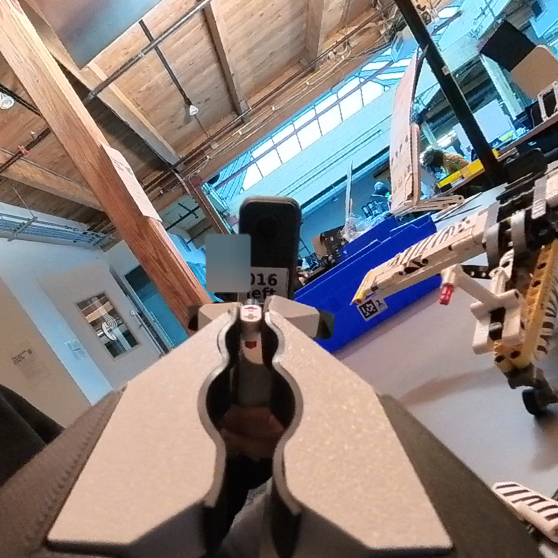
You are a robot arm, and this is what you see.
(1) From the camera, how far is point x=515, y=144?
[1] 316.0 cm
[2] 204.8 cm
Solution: [1] 316.0 cm
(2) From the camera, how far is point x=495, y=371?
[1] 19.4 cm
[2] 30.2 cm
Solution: [2] 30.2 cm
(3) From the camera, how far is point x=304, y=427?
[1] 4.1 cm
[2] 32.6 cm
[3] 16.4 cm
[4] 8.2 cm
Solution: [4] 8.2 cm
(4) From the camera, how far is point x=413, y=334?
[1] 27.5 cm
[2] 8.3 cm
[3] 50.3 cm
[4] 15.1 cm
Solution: [3] 50.3 cm
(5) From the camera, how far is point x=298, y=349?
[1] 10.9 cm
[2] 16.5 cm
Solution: [1] 10.9 cm
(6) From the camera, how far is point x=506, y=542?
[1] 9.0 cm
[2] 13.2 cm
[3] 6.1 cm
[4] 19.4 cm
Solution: [3] 6.1 cm
